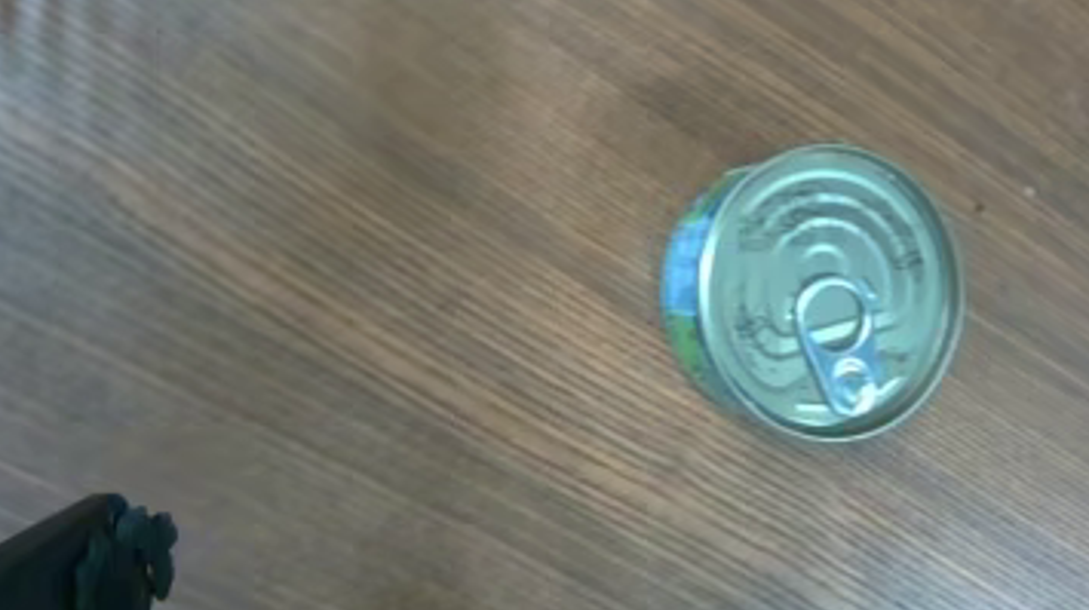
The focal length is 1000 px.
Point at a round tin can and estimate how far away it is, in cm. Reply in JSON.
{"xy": [814, 268], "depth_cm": 25.6}
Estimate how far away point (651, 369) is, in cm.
27.2
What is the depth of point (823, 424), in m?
0.253
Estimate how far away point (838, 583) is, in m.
0.283
